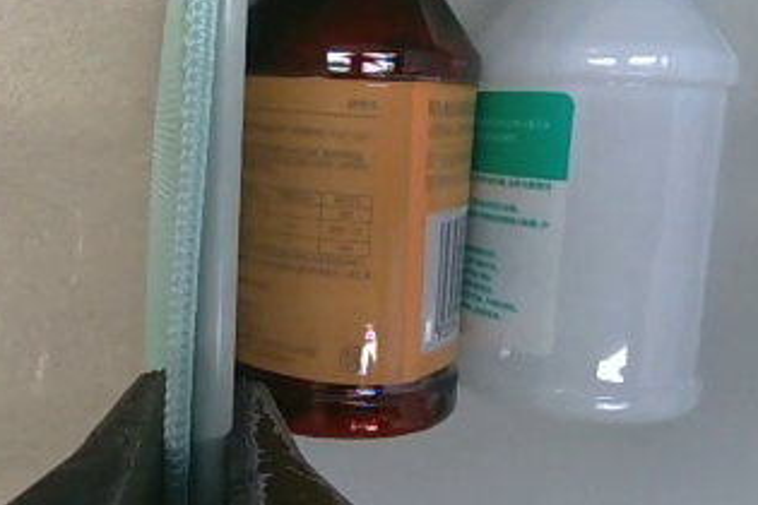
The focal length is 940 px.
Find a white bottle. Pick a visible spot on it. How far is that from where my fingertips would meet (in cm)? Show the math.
Where the fingertips would meet: at (201, 398), depth ≈ 14.8 cm
White bottle: at (600, 188), depth ≈ 15.5 cm
Forward = object depth - fingertip depth = 15.5 - 14.8 = 0.7 cm
Right of the fingertips ≈ 6.6 cm
Down from the fingertips ≈ -3.3 cm
Total distance = √(forward² + right² + down²) = √(0.7² + 6.6² + (-3.3)²) = 7.4 cm
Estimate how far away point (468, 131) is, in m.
0.158
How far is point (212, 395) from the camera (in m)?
0.118
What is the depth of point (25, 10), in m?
0.186
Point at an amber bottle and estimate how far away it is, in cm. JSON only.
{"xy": [354, 212], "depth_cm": 14.8}
